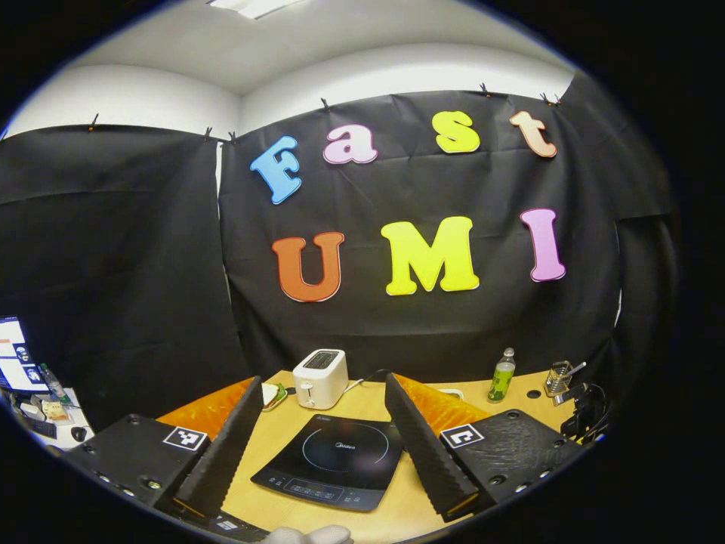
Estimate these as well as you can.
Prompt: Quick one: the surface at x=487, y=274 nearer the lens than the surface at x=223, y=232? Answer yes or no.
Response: Yes

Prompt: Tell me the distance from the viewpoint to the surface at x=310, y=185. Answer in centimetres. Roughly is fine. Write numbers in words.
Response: Ninety-three centimetres

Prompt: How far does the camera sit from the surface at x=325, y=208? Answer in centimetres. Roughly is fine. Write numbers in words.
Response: Ninety-two centimetres

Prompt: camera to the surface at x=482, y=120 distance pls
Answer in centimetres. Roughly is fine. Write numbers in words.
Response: Seventy-three centimetres

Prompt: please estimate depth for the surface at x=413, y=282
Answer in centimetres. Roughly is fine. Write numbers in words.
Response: Eighty-seven centimetres

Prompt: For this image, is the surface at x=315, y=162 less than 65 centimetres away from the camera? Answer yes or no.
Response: No

